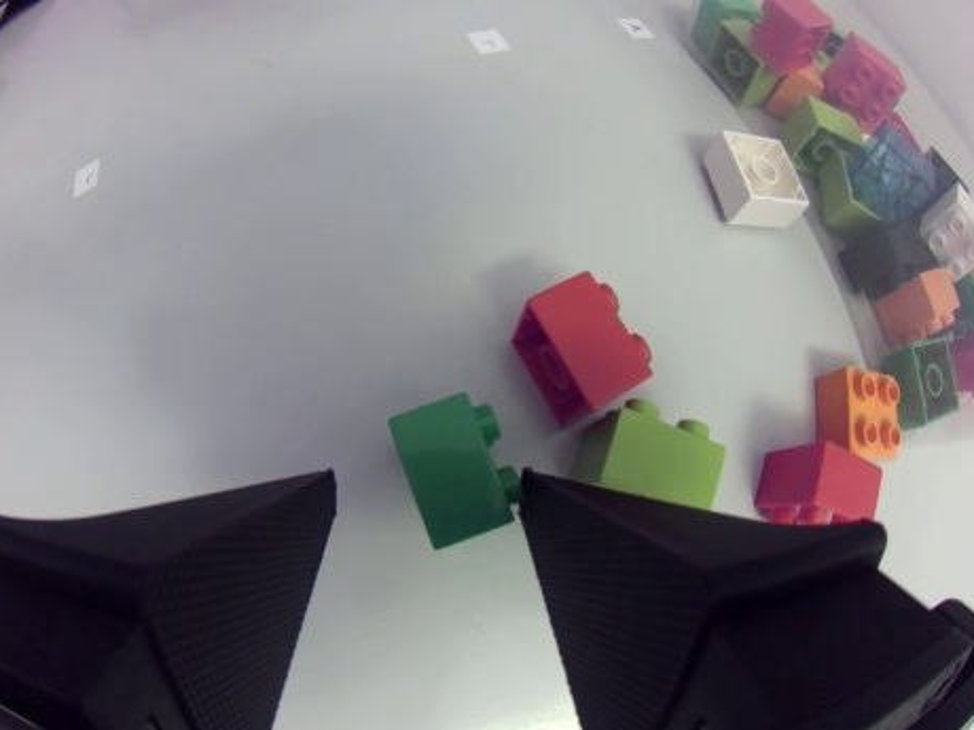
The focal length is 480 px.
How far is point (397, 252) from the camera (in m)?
0.154
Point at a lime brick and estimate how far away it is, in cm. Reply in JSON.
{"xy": [651, 453], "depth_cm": 10.3}
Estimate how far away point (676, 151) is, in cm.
16.6
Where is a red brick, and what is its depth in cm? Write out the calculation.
Location: (583, 345)
Edge pixels: (547, 289), (611, 401)
Span in the image = √((611 − 547)² + (401 − 289)²) = 129 px
Real span ≈ 3.1 cm
Depth = focal length × real span ÷ span in the image = 480 × 3.1 ÷ 129 = 11.5 cm
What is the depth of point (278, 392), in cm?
14.2
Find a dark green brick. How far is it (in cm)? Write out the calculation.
Location: (454, 470)
Edge pixels: (434, 403), (482, 531)
Span in the image = √((482 − 434)² + (531 − 403)²) = 137 px
Real span ≈ 3.4 cm
Depth = focal length × real span ÷ span in the image = 480 × 3.4 ÷ 137 = 11.9 cm
